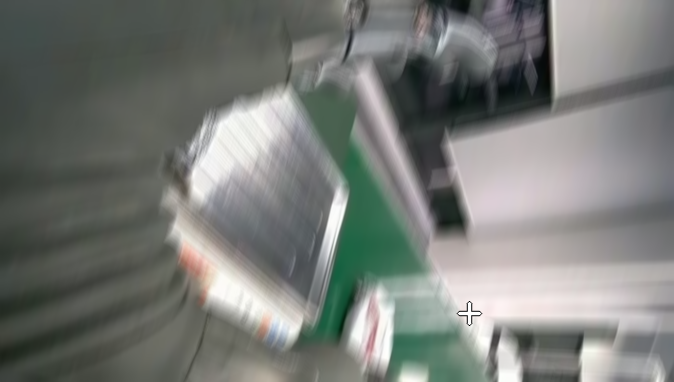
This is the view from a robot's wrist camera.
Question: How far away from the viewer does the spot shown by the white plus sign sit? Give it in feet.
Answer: approximately 7.6 feet

